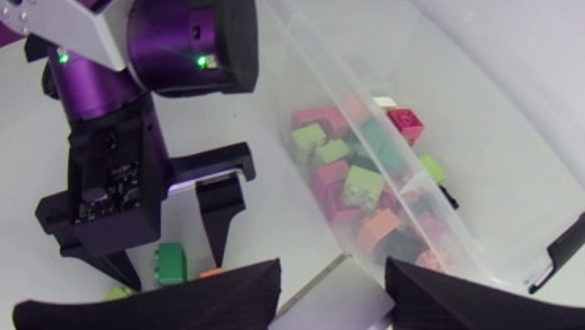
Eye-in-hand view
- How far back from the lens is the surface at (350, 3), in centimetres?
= 31.6
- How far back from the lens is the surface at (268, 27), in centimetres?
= 53.6
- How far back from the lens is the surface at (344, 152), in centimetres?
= 24.6
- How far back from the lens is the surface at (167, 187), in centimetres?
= 22.6
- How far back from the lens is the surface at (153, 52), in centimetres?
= 15.3
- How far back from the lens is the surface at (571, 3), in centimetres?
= 36.9
